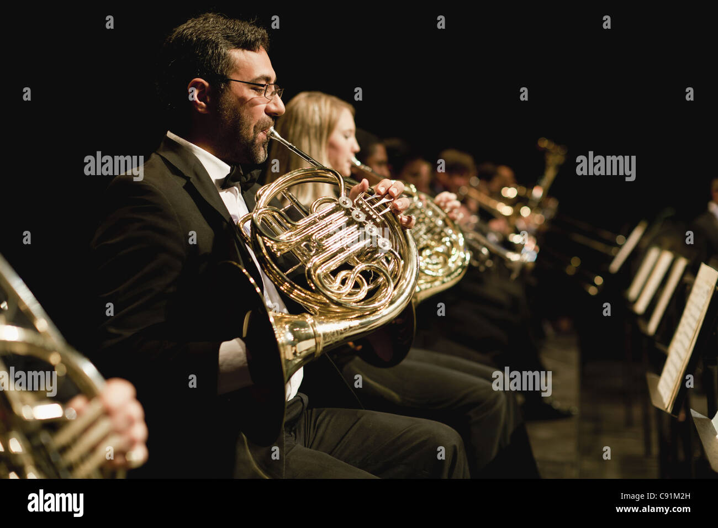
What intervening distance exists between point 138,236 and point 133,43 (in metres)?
1.30

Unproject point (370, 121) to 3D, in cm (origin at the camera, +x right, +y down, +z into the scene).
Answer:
(9, -108, 452)

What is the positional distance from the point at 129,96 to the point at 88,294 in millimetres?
1164

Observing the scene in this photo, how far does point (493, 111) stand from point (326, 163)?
3874mm

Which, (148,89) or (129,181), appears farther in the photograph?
(148,89)

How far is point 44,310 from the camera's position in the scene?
7.02ft

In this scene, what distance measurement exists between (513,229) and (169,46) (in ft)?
14.0

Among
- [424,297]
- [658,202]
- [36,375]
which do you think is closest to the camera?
[36,375]

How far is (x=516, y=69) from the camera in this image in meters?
5.43

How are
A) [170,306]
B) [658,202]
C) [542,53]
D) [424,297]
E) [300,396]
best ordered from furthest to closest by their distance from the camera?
[658,202], [542,53], [424,297], [300,396], [170,306]

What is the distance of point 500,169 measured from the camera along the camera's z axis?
5.91m

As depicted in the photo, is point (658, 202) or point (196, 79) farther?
point (658, 202)

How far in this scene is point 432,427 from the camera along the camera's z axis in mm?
1714

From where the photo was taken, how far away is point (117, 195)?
1.42m

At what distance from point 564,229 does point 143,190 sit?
19.9 feet

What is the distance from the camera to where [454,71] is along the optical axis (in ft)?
17.0

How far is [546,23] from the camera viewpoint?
5031 millimetres

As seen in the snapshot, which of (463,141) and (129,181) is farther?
(463,141)

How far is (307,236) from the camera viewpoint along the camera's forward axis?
156cm

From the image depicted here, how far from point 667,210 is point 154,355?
5380mm

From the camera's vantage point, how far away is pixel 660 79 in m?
5.65

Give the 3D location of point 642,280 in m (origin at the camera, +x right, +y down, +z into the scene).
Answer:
(1.66, 0.10, 3.49)

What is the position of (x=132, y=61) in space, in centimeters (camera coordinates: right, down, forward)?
(-87, -78, 231)
